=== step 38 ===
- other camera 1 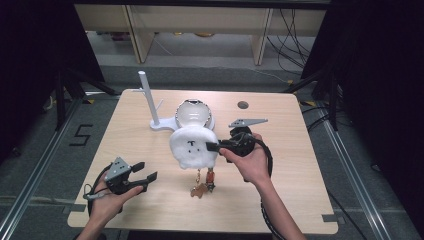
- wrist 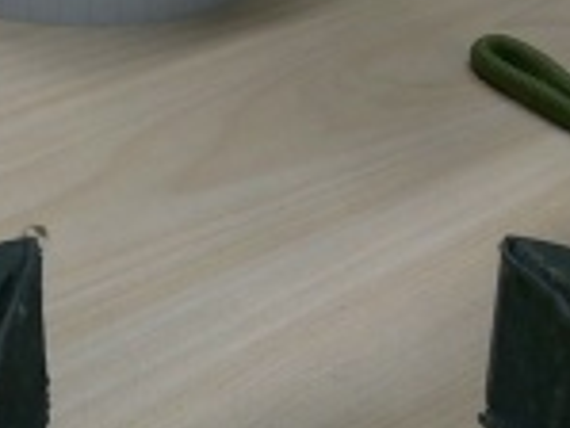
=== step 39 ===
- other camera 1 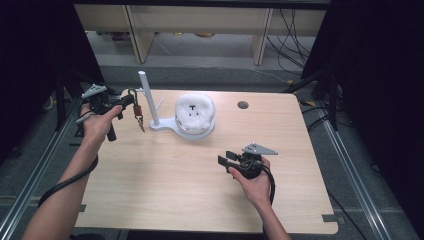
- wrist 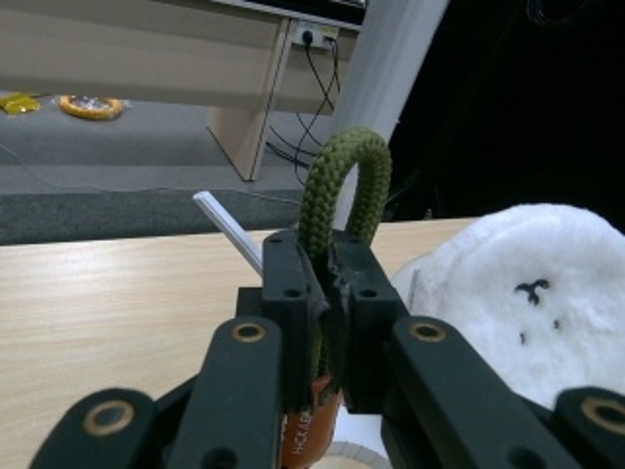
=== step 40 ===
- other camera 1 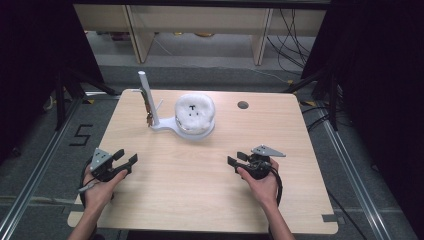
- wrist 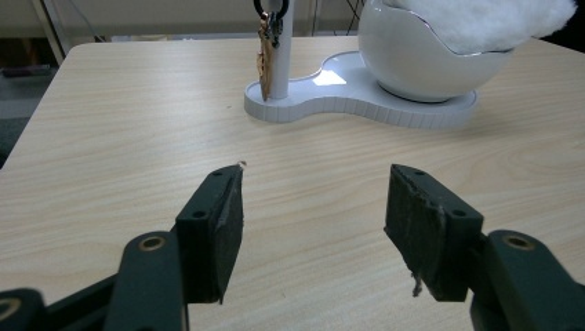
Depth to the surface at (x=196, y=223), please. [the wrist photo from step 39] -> 150.4cm
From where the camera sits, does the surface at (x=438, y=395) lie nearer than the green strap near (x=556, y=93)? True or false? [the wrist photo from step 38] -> true
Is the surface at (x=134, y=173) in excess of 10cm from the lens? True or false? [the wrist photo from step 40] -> true
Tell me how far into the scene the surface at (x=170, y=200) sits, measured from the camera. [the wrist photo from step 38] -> 22.0cm
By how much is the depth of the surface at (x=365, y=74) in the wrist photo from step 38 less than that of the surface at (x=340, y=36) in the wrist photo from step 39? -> 130.2cm
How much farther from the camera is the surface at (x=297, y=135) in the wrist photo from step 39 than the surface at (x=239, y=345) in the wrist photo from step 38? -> 192.9cm
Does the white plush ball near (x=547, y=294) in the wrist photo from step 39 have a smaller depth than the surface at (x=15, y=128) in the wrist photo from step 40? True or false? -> true
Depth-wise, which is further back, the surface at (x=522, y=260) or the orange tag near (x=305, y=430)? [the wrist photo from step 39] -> the surface at (x=522, y=260)
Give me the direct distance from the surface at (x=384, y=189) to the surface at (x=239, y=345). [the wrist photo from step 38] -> 7.3cm
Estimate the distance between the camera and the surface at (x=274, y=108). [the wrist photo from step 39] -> 167.1cm
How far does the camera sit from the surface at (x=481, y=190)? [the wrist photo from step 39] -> 144.6cm
